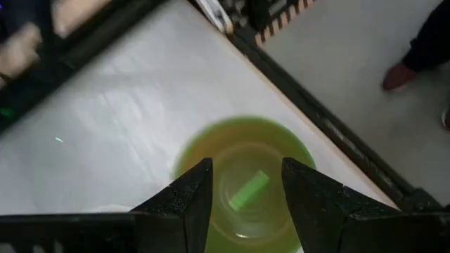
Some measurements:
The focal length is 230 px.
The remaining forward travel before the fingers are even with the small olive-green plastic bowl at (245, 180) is 0.10 m.
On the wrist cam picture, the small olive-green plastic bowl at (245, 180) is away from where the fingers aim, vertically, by 0.07 m down.
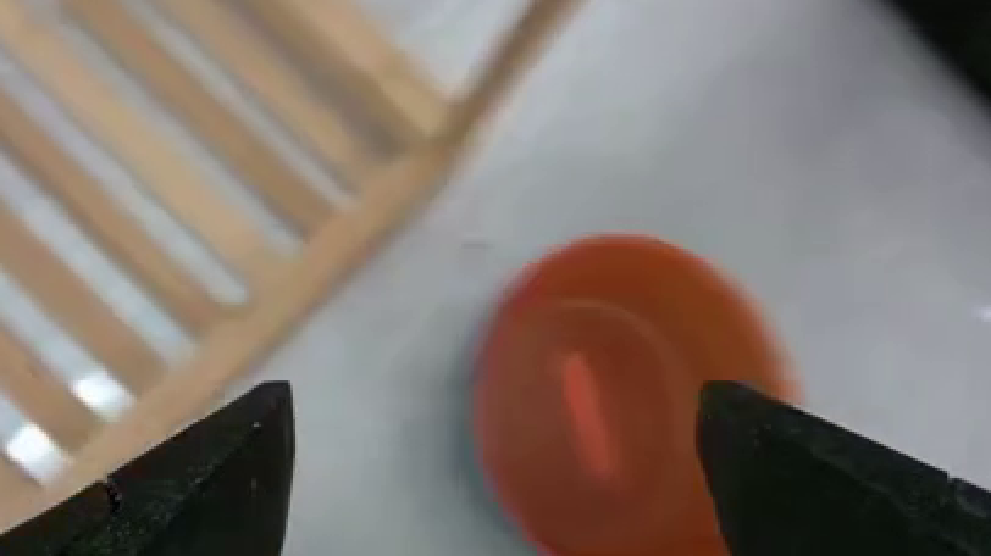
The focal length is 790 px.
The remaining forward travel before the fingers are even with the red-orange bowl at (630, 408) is 0.18 m.
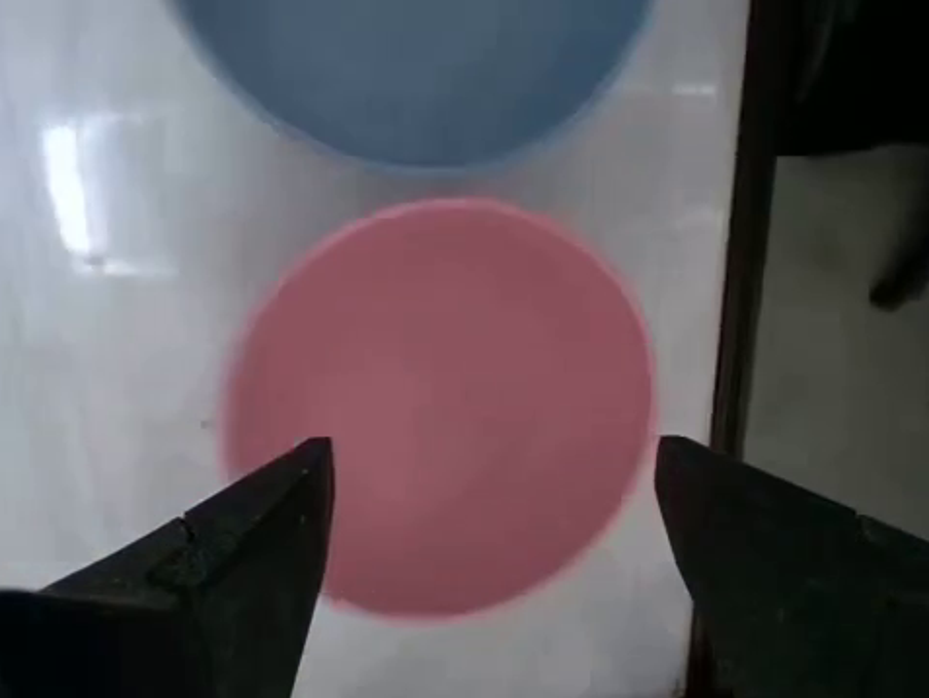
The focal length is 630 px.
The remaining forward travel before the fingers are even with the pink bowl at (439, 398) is 0.15 m.
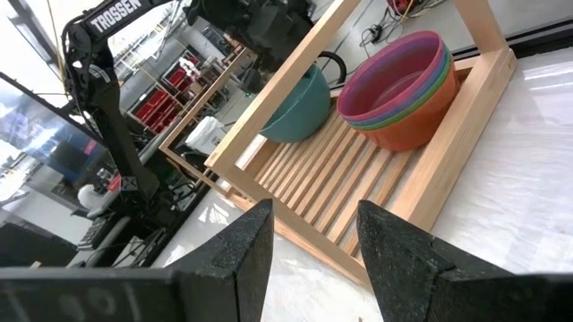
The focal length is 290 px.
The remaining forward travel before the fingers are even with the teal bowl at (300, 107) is 0.35 m.
